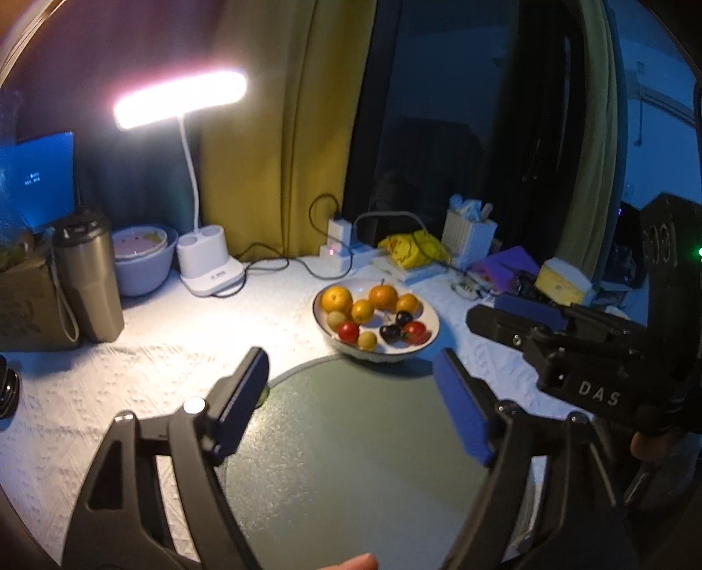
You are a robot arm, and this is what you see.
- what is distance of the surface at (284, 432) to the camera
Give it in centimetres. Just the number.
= 22.1
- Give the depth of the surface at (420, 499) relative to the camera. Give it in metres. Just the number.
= 0.173
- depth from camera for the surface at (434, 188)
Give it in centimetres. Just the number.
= 74.1
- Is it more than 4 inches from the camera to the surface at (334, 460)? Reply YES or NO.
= YES
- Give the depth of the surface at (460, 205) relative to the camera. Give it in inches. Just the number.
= 22.2
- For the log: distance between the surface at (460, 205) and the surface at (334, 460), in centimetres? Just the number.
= 56.1
